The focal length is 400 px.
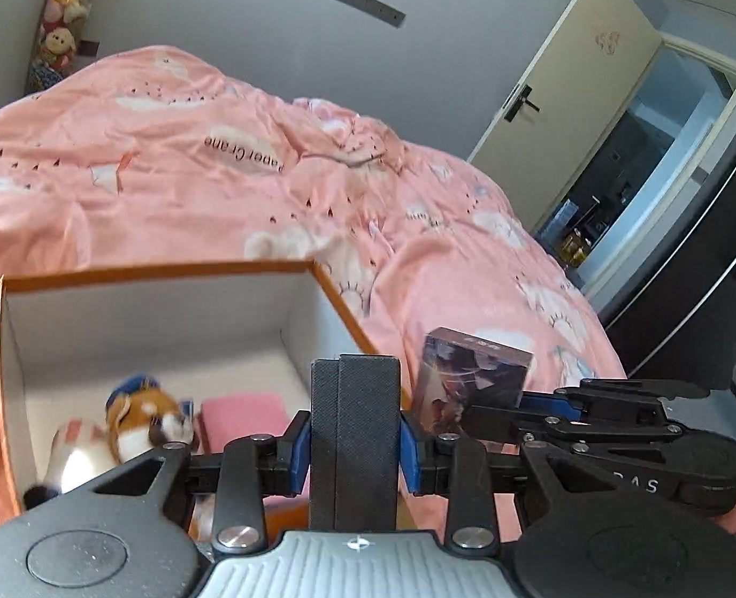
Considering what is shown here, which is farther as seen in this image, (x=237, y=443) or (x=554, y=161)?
(x=554, y=161)

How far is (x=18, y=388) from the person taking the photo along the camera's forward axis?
239 millimetres

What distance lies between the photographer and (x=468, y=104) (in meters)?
1.980

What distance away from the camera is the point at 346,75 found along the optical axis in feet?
5.984

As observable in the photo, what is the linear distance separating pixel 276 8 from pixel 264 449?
206.5 centimetres

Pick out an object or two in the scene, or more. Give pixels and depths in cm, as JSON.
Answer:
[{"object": "open orange box", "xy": [163, 276], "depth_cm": 30.5}, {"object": "dark cabinet", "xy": [703, 268], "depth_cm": 132.0}, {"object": "rumpled pink quilt", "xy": [248, 183], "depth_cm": 68.3}, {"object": "dark grey textured box", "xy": [355, 397], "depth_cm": 13.4}, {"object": "plush fox", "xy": [142, 423], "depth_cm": 22.3}, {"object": "door", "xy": [564, 92], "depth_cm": 189.4}]

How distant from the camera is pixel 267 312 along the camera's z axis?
41.5 cm

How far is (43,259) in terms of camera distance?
31.5 centimetres

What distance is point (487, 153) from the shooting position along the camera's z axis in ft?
6.990

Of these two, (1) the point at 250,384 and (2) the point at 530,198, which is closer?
(1) the point at 250,384

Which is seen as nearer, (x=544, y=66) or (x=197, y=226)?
(x=197, y=226)

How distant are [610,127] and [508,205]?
1422 mm

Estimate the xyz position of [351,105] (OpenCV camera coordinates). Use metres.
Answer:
(-0.082, -1.003, 1.931)

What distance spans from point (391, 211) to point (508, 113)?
155.5cm

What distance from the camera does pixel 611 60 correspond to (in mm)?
1744

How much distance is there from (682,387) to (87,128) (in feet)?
2.785

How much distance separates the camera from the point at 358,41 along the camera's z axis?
1707 millimetres

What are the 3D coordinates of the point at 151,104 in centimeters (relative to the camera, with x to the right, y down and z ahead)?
(-45.1, -42.3, 69.5)
